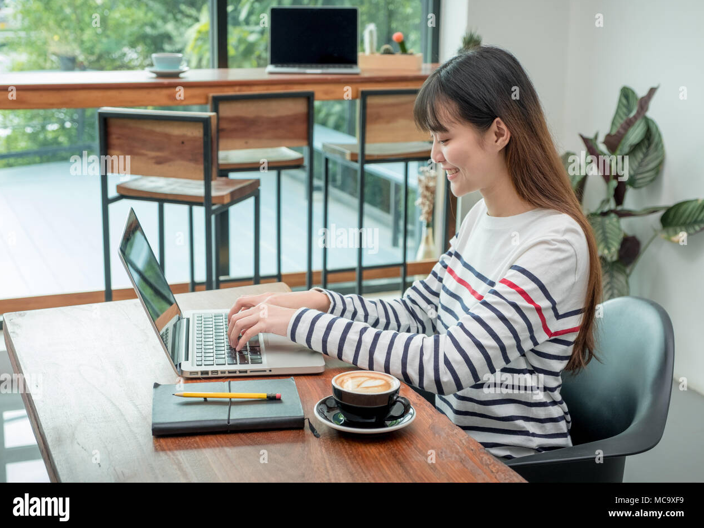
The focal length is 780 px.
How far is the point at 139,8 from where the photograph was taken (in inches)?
134

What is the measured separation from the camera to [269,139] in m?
2.99

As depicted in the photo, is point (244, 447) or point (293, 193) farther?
point (293, 193)

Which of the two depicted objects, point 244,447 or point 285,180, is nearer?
point 244,447

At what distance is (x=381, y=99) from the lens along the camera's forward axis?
10.3ft

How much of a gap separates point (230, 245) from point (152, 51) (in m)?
0.95

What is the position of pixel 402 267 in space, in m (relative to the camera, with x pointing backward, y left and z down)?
(-3.71, -0.24, 0.02)

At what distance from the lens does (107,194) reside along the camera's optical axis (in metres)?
2.85

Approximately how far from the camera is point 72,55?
3.37 metres

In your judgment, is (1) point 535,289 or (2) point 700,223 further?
(2) point 700,223

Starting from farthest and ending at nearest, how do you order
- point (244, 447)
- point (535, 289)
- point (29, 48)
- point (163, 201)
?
point (29, 48), point (163, 201), point (535, 289), point (244, 447)

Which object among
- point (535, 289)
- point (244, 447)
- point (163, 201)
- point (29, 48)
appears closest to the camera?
point (244, 447)

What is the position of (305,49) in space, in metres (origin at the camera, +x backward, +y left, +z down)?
(-3.43, 0.21, -0.94)

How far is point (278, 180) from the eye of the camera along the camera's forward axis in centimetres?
338

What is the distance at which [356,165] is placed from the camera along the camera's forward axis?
3.36m

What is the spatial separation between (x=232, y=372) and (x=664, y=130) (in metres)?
2.42

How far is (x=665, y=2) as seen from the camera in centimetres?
309

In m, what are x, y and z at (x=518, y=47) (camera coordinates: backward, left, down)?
(-3.77, -0.80, -1.04)

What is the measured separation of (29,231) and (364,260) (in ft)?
5.20

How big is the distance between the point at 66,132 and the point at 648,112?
2.44m

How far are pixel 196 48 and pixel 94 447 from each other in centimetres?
284

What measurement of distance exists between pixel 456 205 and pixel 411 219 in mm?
480

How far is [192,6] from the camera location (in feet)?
11.5
